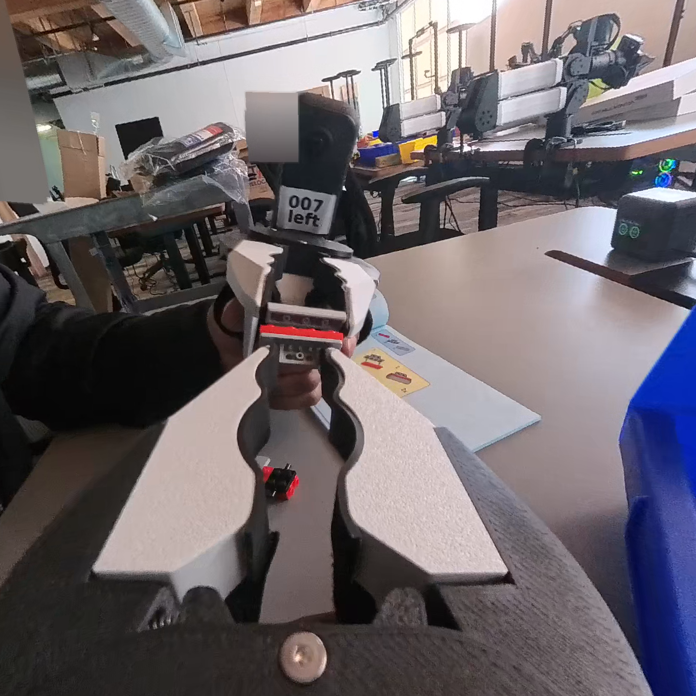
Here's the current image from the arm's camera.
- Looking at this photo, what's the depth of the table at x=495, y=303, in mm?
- Around 446 mm.
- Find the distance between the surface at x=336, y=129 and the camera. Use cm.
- Depth: 25.8 cm.
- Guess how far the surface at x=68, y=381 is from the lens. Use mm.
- Around 312 mm.
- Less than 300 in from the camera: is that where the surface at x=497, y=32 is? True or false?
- True.
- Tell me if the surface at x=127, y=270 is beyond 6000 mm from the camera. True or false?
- False.
